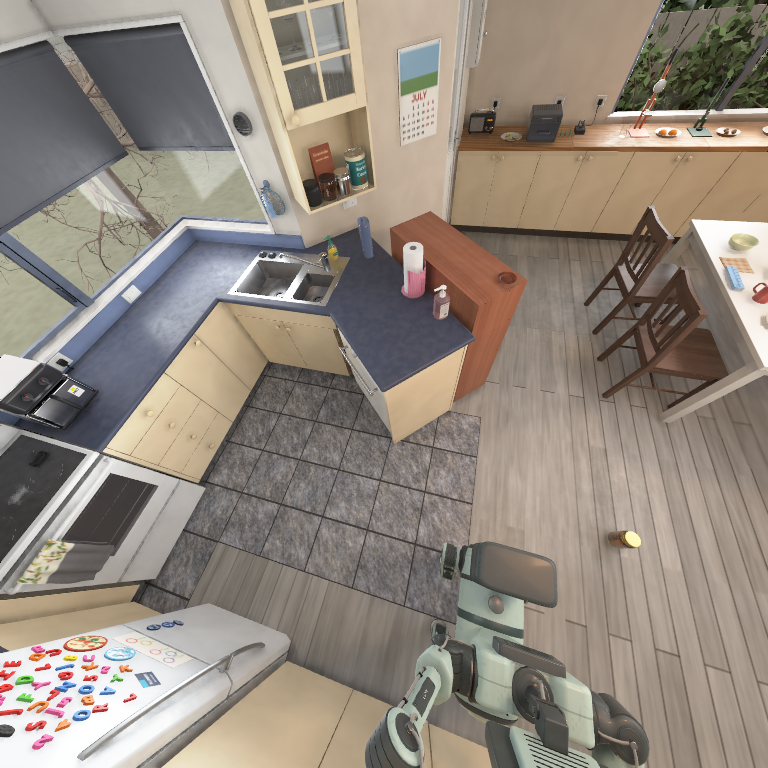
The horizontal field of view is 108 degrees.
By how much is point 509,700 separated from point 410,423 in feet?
4.751

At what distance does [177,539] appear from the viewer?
1.985m

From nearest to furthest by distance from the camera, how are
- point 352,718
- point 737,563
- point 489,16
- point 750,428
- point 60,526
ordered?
point 352,718, point 60,526, point 737,563, point 750,428, point 489,16

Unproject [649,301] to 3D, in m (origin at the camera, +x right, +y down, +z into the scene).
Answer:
(2.100, -0.652, 2.207)

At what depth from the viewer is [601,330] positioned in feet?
8.510

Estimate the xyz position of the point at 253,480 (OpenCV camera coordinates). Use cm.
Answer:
(-100.8, 74.5, 215.5)

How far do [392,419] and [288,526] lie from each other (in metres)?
1.070

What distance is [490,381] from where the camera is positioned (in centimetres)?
242.0

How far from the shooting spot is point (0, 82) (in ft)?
4.304

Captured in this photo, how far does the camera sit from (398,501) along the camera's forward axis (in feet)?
6.507

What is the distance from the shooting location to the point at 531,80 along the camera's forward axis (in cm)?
267.9

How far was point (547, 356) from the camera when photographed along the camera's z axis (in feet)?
8.202

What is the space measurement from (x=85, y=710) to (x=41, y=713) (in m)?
0.088

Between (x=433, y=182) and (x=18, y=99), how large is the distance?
7.845 ft

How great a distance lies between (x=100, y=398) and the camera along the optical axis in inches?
61.52

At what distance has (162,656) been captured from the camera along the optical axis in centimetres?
107.4

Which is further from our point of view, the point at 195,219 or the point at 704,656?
the point at 195,219

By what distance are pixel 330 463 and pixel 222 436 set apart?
0.894 meters

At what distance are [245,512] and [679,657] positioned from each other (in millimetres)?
2674

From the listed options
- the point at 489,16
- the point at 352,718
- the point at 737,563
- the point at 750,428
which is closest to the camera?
the point at 352,718

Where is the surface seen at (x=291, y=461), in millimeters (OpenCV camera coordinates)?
(-731, 613, 2207)

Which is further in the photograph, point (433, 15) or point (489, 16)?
point (489, 16)

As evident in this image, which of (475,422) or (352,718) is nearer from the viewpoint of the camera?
(352,718)
